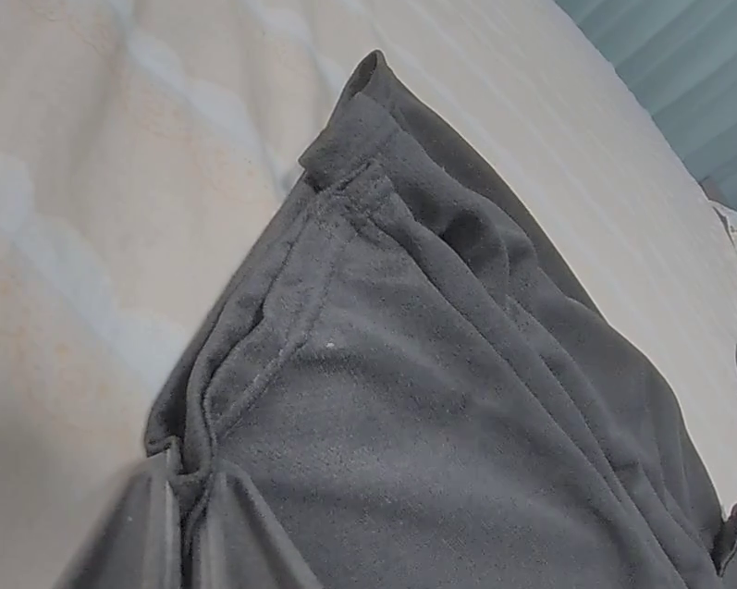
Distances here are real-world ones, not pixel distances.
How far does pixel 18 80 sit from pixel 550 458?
222 millimetres

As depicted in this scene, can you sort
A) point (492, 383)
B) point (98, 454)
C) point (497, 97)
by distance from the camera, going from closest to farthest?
point (98, 454), point (492, 383), point (497, 97)

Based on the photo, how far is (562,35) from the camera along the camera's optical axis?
0.787 metres

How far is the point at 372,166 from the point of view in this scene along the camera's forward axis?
0.158 metres

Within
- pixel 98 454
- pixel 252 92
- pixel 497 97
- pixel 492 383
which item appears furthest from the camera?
pixel 497 97

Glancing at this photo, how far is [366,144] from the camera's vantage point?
6.24 inches

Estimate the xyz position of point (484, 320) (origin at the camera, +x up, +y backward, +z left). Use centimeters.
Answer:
(-1.0, -18.2, -4.2)

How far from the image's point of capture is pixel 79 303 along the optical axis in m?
0.087

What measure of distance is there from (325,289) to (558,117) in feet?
1.225

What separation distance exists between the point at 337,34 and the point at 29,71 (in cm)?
15.5

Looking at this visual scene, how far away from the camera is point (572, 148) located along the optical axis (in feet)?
1.334

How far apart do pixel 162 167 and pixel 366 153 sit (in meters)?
0.069

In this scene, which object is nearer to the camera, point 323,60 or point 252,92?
point 252,92

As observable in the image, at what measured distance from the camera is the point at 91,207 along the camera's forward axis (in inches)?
3.80

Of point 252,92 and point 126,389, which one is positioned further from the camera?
point 252,92

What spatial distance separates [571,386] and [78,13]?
0.777ft

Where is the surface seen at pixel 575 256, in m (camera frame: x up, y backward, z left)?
(0.020, -0.297, -0.125)

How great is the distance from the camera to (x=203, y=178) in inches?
4.94

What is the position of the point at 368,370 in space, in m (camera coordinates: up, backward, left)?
(-0.021, -0.137, 0.000)

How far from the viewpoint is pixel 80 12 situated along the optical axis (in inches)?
4.36

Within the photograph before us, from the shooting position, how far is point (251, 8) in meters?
0.175

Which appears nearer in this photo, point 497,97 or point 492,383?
point 492,383
